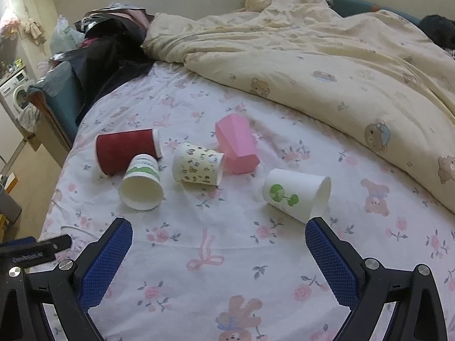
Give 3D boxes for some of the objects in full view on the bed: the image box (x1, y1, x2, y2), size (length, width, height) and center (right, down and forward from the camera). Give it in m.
white paper cup: [262, 169, 331, 224], [0.091, 0.060, 0.070], [0.091, 0.038, 0.275] m
white paper cup: [119, 154, 164, 210], [0.084, 0.064, 0.064], [-0.130, 0.020, 0.329] m
white paper cup: [173, 143, 225, 186], [0.076, 0.045, 0.060], [-0.042, 0.000, 0.336] m
pink plastic cup: [216, 114, 260, 174], [0.089, 0.058, 0.054], [0.016, -0.043, 0.368] m

